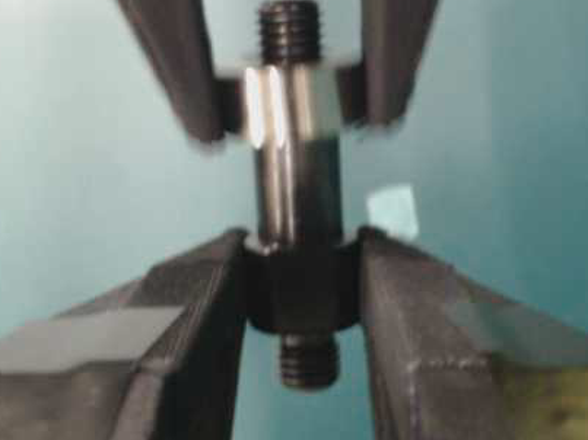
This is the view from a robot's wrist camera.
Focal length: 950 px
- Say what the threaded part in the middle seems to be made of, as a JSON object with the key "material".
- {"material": "metal"}
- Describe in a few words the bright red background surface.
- It's teal, not red.
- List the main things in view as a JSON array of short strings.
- ["metal rod with threaded ends", "upper pair of dark gripping fingers", "lower pair of dark gripper jaws", "small pale patch", "teal surface"]
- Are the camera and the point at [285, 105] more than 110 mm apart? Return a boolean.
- true
